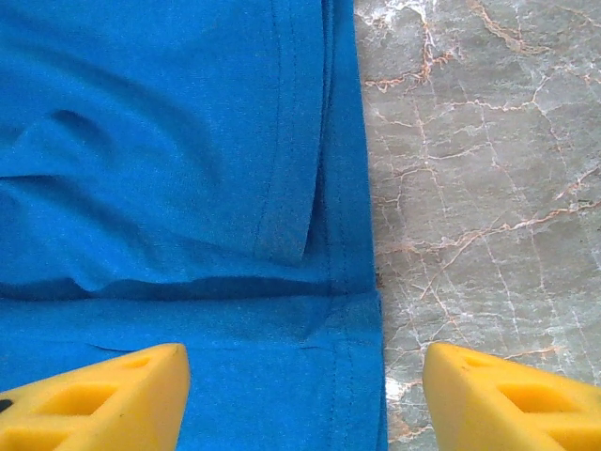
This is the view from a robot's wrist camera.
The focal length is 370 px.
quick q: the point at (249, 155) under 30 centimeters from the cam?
yes

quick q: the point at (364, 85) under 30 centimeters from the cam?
yes

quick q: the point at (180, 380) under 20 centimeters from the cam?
yes

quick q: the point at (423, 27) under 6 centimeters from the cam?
no

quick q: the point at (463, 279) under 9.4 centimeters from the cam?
no

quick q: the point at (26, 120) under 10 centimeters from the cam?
no

